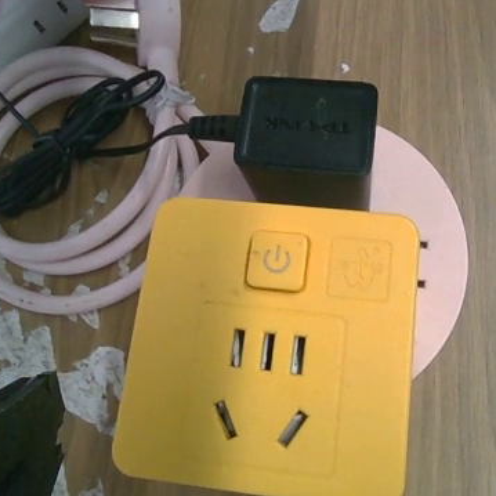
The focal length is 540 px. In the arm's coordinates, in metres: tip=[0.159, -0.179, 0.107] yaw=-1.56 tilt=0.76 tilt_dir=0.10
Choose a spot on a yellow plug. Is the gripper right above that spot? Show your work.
Yellow plug: pixel (270, 370)
Spot straight below the gripper: (318, 406)
Error right in the image: about -0.009 m
Error up in the image: about 0.007 m
Image right, in the arm's axes = (cos(yaw), sin(yaw)) = (cos(-1.56), sin(-1.56)) = (0.011, -1.000)
Image up, in the arm's axes = (-sin(yaw), cos(yaw)) = (1.000, 0.011)
Move = error right * image right + error up * image up = -0.009 * (0.011, -1.000) + 0.007 * (1.000, 0.011) = (0.007, 0.009) m
Goal = tip + move = (0.159, -0.179) + (0.007, 0.009) = (0.166, -0.170) m
Length of the move = sqrt(0.007^2 + 0.009^2) = 0.011 m
Lined up (within 0.02 m)? 0.011 < 0.02, so yes
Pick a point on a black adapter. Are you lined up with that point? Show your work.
Black adapter: pixel (306, 133)
Spot straight below the gripper: (318, 406)
Error right in the image: about -0.002 m
Error up in the image: about 0.064 m
Image right, in the arm's axes = (cos(yaw), sin(yaw)) = (cos(-1.56), sin(-1.56)) = (0.011, -1.000)
Image up, in the arm's axes = (-sin(yaw), cos(yaw)) = (1.000, 0.011)
Move = error right * image right + error up * image up = -0.002 * (0.011, -1.000) + 0.064 * (1.000, 0.011) = (0.064, 0.003) m
Goal = tip + move = (0.159, -0.179) + (0.064, 0.003) = (0.223, -0.176) m
Length of the move = sqrt(0.064^2 + 0.003^2) = 0.064 m
Lined up (within 0.02 m)? 0.064 >= 0.02, so no
